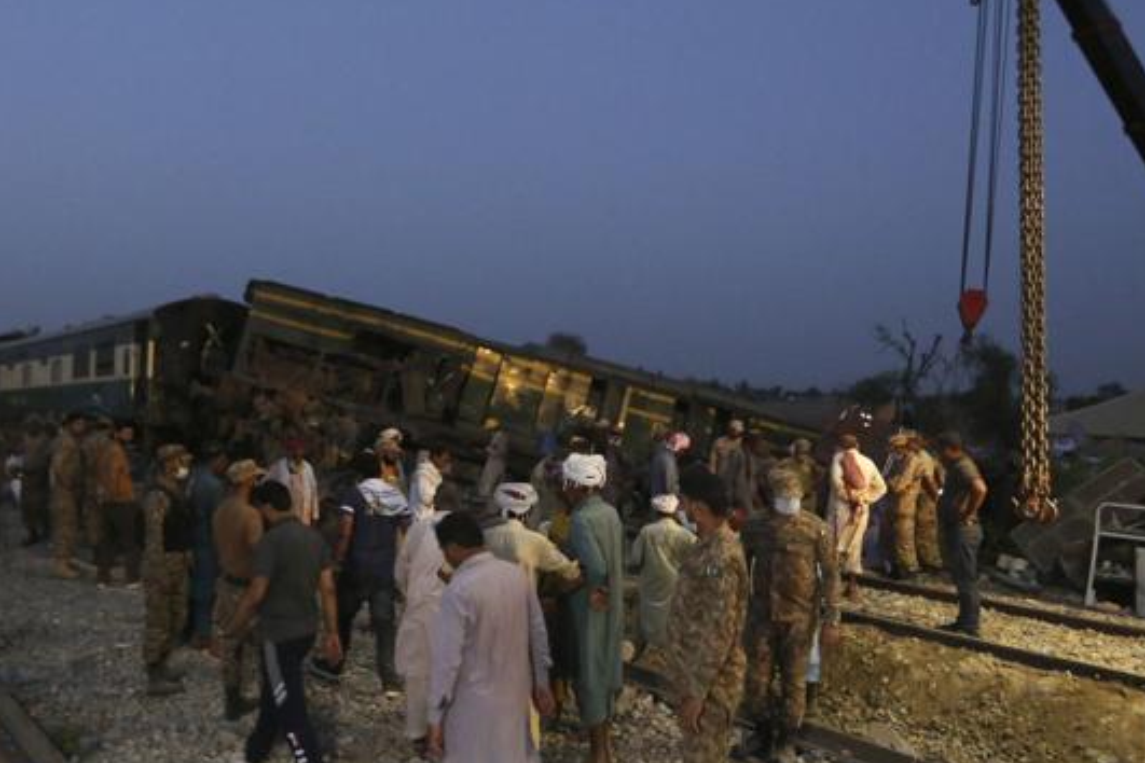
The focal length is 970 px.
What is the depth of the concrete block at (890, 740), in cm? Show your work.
Endpoints: (866, 728), (917, 752)
Actual span ~ 38.8 cm
Apparent span = sqrt((917 - 866)**2 + (752 - 728)**2) = 56 px
Depth = focal length * actual span / apparent span = 970 * 38.8 / 56 = 672.1 cm
